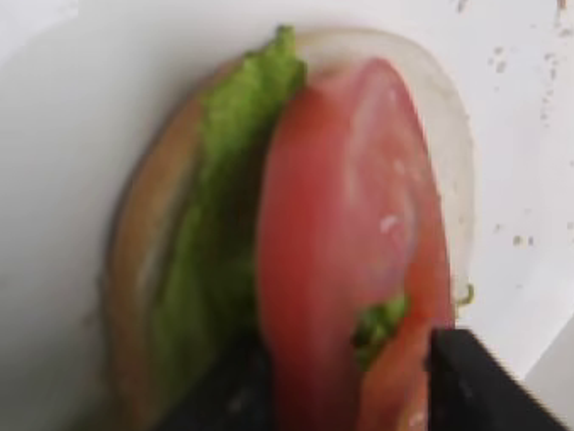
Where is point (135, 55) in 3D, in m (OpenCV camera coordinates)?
(-0.023, -0.024, 0.127)

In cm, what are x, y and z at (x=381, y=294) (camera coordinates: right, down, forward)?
(1.3, 1.1, 11.7)

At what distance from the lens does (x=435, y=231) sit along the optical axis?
0.139m

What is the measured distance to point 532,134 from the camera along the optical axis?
0.225 meters

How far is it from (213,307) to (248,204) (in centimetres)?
1.7

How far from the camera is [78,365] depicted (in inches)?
5.40

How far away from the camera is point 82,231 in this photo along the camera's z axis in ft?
0.426

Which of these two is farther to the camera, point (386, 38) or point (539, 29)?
point (539, 29)

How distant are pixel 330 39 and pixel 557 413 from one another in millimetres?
172

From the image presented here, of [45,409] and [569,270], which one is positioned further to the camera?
[569,270]

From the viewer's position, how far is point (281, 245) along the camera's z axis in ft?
0.358

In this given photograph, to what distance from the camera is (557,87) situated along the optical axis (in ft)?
0.749

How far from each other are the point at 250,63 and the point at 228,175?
0.055ft

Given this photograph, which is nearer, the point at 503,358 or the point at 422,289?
the point at 422,289

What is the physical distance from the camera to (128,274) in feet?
0.423

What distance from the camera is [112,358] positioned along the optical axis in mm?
140

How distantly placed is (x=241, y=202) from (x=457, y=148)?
0.067m

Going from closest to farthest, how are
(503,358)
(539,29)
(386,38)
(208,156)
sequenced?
(208,156) → (386,38) → (539,29) → (503,358)

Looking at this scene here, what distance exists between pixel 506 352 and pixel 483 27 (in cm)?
10.8

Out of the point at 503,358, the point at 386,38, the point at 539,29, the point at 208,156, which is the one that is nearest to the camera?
the point at 208,156

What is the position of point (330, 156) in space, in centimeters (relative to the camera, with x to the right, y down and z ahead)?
(0.6, -0.8, 10.9)

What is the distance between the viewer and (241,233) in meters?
0.128
